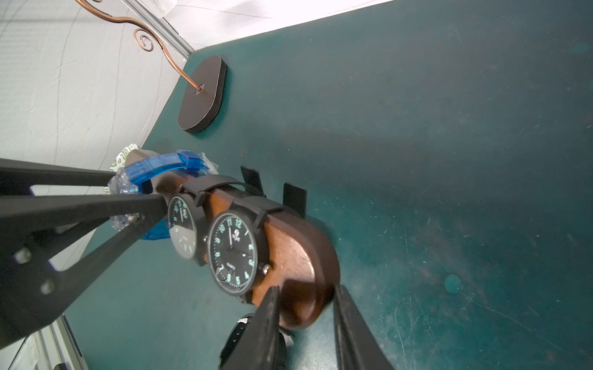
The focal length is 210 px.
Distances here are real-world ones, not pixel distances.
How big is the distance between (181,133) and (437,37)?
0.554 meters

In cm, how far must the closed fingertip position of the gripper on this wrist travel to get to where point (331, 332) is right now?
15.8

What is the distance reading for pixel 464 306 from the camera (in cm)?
17.8

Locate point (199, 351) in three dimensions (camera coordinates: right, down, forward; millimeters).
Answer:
(-138, 213, 276)

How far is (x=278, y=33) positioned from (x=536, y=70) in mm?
464

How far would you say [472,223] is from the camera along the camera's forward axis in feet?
0.644

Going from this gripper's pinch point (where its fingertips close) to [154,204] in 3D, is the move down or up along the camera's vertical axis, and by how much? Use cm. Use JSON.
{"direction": "up", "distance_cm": 3.5}

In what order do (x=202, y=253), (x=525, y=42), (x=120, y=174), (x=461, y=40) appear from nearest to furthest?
(x=202, y=253), (x=120, y=174), (x=525, y=42), (x=461, y=40)

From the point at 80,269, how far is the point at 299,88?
0.357m

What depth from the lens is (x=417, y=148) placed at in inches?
9.66

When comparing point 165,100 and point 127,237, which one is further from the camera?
point 165,100

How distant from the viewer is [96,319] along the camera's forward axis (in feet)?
1.317

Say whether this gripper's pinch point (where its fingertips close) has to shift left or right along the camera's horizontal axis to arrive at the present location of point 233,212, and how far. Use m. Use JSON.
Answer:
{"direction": "left", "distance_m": 0.036}

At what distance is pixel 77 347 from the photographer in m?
0.396

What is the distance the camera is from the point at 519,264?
17.2cm

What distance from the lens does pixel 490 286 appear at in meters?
0.175

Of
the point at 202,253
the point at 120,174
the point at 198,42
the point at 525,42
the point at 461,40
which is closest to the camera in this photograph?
the point at 202,253

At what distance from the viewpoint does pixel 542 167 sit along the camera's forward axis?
0.188m

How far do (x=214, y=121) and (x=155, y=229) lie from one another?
1.200ft

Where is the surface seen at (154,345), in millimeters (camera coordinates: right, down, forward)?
(-224, 234, 313)

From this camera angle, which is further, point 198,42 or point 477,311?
point 198,42

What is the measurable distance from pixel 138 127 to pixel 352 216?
675mm

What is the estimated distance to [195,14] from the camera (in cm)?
55.3

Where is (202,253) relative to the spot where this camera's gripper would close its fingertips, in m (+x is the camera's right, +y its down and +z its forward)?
(-0.062, -0.008, 0.032)

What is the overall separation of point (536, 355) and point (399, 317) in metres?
0.091

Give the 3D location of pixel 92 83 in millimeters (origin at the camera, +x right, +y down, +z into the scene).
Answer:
(-526, -223, 516)

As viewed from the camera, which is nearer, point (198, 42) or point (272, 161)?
point (272, 161)
